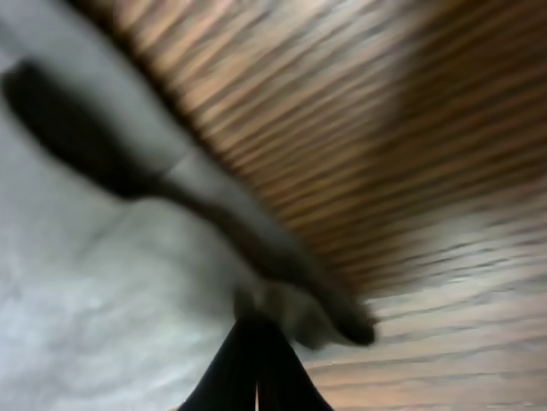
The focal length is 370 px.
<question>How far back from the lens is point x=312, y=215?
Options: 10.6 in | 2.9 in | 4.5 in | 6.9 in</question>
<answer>2.9 in</answer>
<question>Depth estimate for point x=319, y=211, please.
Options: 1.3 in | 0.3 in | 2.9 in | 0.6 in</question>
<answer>2.9 in</answer>
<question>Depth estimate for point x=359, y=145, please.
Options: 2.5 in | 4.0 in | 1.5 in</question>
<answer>2.5 in</answer>
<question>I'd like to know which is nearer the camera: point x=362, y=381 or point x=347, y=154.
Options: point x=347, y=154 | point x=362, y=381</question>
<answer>point x=347, y=154</answer>
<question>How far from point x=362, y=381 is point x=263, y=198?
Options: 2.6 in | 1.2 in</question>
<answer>2.6 in</answer>
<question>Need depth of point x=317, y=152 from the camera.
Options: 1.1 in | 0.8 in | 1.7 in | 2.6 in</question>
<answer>2.6 in</answer>
